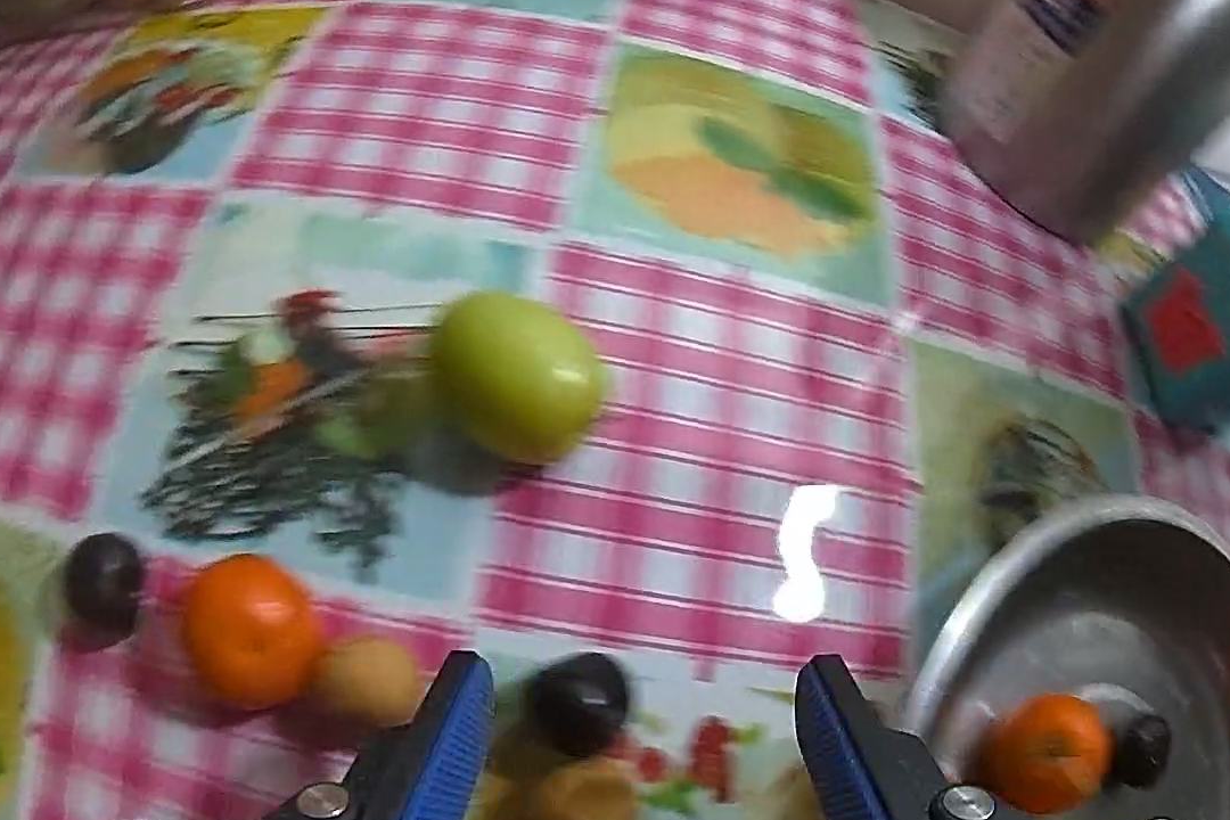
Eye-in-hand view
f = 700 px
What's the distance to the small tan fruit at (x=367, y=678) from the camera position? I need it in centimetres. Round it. approx. 14cm
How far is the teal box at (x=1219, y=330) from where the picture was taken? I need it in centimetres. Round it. approx. 21cm
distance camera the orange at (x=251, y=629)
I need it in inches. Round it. approx. 5in
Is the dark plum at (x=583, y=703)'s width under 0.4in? no
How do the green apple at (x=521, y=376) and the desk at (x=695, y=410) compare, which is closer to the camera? the green apple
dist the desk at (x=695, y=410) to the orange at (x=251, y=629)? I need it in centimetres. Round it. approx. 13cm
